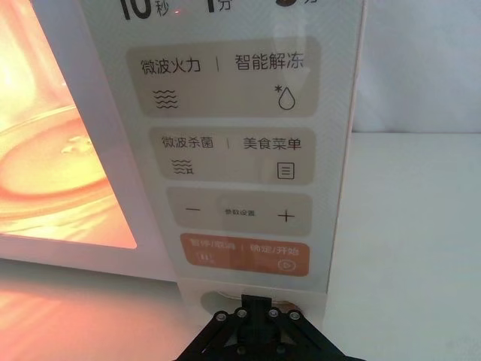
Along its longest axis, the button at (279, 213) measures 5.8 cm.
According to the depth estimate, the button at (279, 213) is 11.6 cm from the camera.
